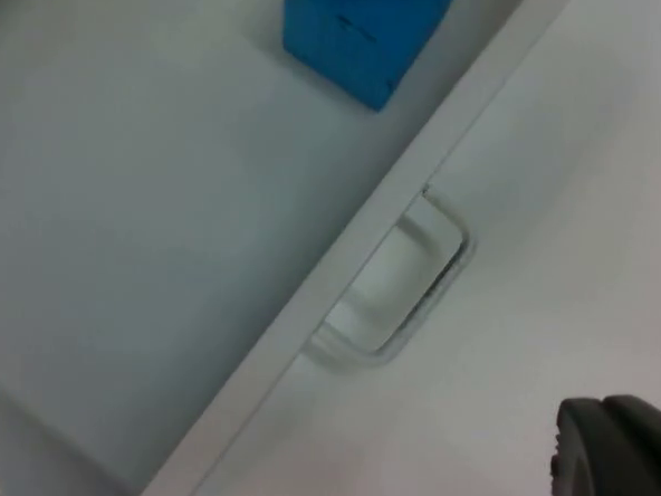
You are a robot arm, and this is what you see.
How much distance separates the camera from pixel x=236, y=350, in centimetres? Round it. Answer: Maybe 27 cm.
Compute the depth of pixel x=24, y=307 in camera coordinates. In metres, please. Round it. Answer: 0.29 m.
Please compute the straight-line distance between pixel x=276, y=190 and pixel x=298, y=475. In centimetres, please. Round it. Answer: Around 12 cm.
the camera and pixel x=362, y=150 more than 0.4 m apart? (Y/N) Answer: N
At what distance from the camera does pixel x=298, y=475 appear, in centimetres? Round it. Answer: Around 26 cm.
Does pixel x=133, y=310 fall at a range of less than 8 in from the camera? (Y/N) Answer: N
